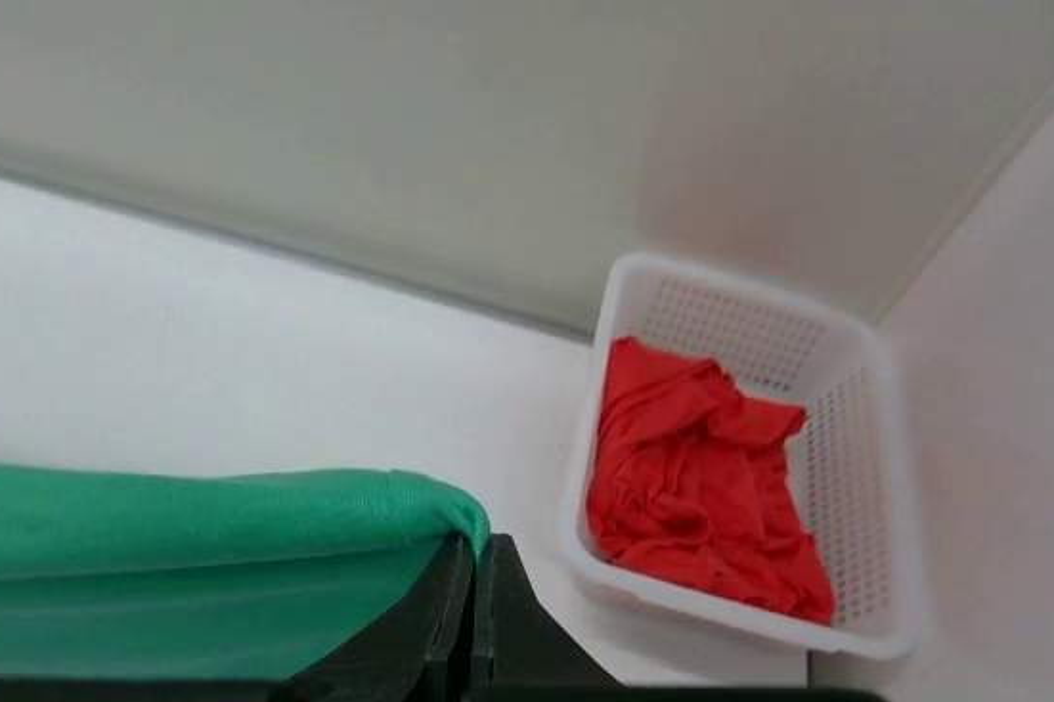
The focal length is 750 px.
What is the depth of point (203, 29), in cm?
61.9
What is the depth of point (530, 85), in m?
0.604
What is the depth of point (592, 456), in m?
0.578
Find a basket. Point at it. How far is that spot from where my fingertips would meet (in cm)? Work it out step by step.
Where the fingertips would meet: at (480, 550), depth ≈ 14.9 cm
Basket: at (796, 352), depth ≈ 73.3 cm
Ahead = object depth − fingertip depth = 73.3 − 14.9 = 58.4 cm
Right of the fingertips ≈ 28.6 cm
Down from the fingertips ≈ -11.8 cm
Total distance = √(ahead² + right² + down²) = √(58.4² + 28.6² + (-11.8)²) = 66.1 cm
